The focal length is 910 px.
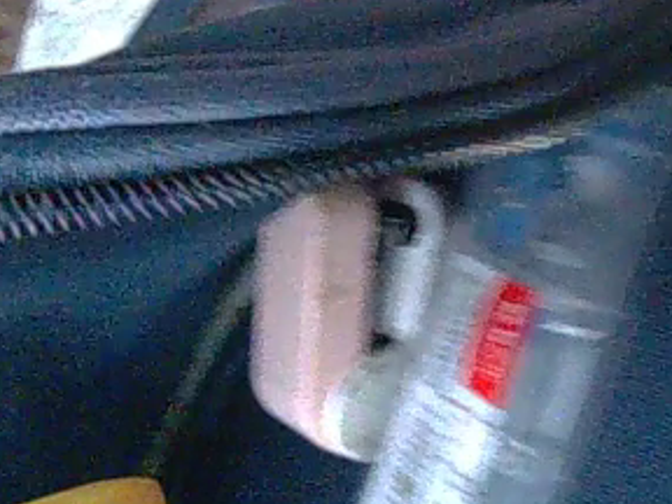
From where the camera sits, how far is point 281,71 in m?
0.092

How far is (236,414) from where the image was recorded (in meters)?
0.252

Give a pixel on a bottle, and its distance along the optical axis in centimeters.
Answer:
(498, 383), 18.2 centimeters

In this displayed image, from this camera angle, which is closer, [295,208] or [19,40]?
[295,208]

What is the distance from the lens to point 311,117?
0.298ft

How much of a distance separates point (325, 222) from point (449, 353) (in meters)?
0.041

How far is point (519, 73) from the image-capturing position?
0.091 metres

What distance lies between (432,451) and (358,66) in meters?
0.119

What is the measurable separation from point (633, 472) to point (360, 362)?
7.4 cm

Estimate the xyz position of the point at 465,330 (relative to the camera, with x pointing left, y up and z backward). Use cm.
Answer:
(-2.7, -1.6, -19.2)

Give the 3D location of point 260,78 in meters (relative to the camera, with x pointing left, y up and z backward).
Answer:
(0.007, 0.017, -0.092)

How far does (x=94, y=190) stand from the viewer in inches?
3.83

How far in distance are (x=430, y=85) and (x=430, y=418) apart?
117mm

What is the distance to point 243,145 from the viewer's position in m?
0.092

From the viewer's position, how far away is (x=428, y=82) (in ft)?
0.294

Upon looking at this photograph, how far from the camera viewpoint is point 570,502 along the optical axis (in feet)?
0.549
